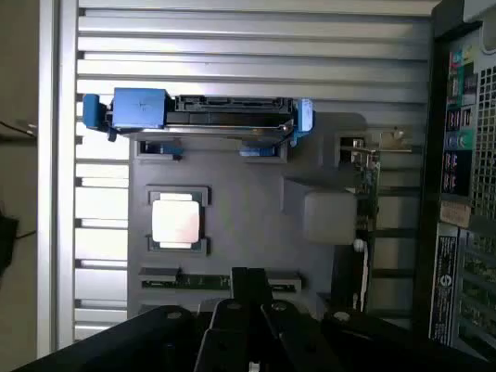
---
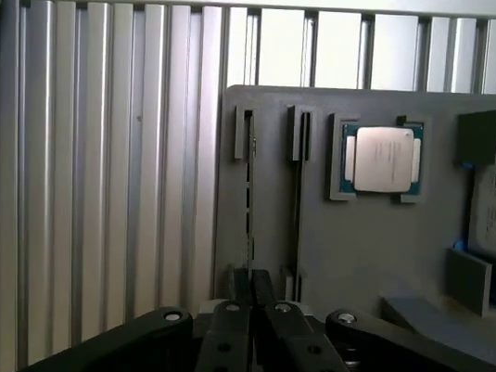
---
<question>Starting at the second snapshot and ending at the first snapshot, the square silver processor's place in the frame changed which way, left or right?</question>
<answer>Left</answer>
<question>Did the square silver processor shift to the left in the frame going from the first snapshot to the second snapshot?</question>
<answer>No</answer>
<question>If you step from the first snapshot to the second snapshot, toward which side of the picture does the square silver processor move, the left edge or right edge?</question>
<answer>Right edge</answer>
